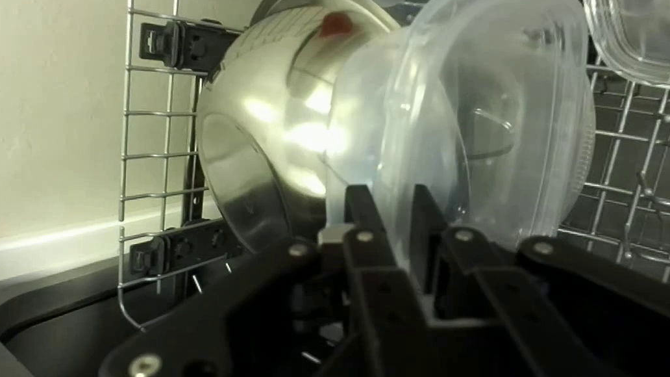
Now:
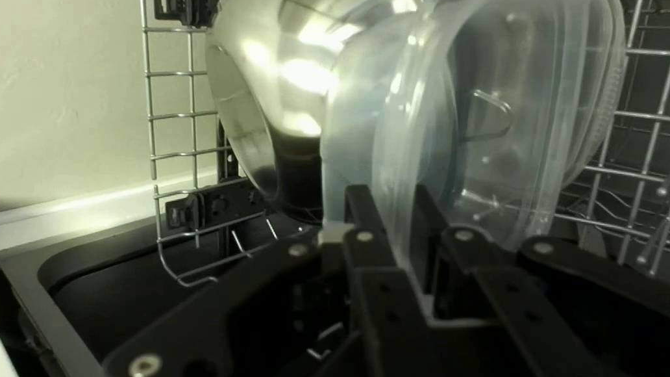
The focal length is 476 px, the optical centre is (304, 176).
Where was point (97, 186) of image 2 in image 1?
[43, 224]
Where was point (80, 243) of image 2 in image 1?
[30, 289]
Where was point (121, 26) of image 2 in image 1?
[88, 57]
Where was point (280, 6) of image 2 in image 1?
[287, 74]
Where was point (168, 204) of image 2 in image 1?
[133, 247]
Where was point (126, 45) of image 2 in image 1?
[92, 77]
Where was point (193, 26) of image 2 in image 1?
[175, 68]
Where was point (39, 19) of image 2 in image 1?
[1, 44]
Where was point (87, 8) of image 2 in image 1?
[55, 37]
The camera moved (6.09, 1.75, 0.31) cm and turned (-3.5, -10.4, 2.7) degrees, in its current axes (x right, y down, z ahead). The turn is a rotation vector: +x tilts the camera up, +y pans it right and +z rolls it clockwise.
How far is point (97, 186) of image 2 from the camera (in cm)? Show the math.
Match in image 1: (43, 224)
Lens distortion: small
Without the rotation = (43, 224) rotated by (3.5, 10.4, -2.7) degrees = (149, 201)
Disparity in x = 149 − 97 = 52 px
Pixels from centre = 149 − 304 = -155 px
Depth = (focal length × move right − pixels from centre × move ahead) ÷ disparity = (476 × 6.09 − (-155) × 0.31) ÷ 52 = (2898.84 − (-48.05)) ÷ 52 = 2946.89 ÷ 52 = 56.7 cm
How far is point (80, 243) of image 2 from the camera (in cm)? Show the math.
Match in image 1: (30, 289)
Lens distortion: small
Without the rotation = (30, 289) rotated by (3.5, 10.4, -2.7) degrees = (142, 261)
Disparity in x = 142 − 80 = 62 px
Pixels from centre = 142 − 304 = -162 px
Depth = (focal length × move right − pixels from centre × move ahead) ÷ disparity = (476 × 6.09 − (-162) × 0.31) ÷ 62 = (2898.84 − (-50.22)) ÷ 62 = 2949.06 ÷ 62 = 47.6 cm
